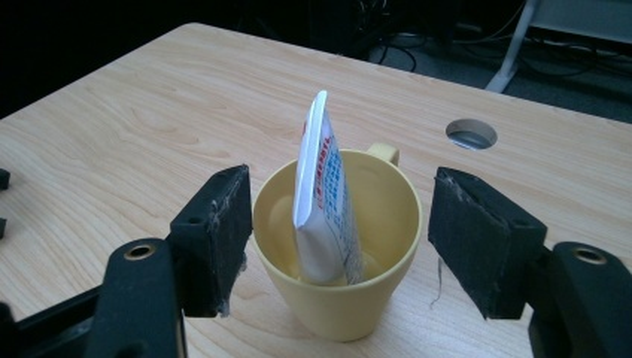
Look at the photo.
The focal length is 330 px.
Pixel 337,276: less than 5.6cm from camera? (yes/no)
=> no
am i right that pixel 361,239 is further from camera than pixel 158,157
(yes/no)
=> no
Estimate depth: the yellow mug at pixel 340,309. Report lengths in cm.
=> 15cm
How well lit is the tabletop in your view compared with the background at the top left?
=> Tabletop well lit, background very dark
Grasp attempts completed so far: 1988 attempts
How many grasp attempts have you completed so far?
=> I have completed 1988 grasp attempts so far.
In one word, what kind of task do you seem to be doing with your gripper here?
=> Grasping
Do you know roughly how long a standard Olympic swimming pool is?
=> 50 metres long
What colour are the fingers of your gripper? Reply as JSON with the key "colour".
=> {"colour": "black"}
